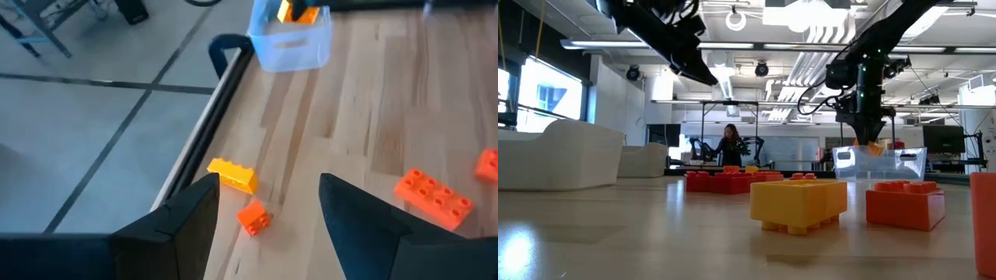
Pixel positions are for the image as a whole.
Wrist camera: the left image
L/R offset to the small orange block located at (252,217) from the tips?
left: 0.008 m

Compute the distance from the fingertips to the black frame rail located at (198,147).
about 0.295 m

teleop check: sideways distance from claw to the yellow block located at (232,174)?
left: 0.035 m

